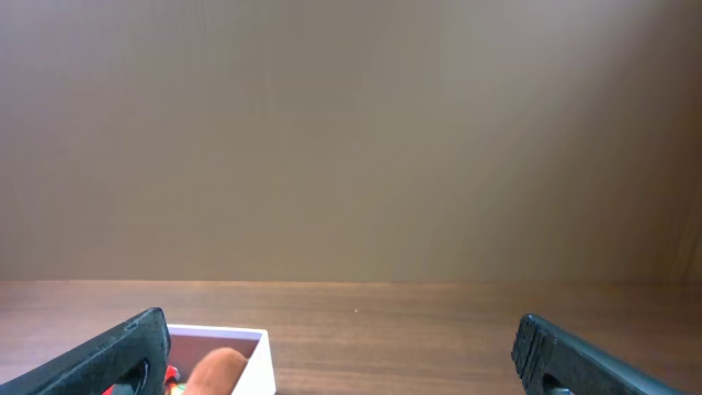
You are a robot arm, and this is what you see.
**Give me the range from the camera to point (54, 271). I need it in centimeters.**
75.8 centimeters

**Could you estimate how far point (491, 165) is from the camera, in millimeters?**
592 millimeters

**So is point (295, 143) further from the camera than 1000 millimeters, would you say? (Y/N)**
N

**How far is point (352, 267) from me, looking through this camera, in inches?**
26.8 inches

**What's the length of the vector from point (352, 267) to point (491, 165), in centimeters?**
31.0 centimeters

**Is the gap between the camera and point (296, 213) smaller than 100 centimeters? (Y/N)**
Y

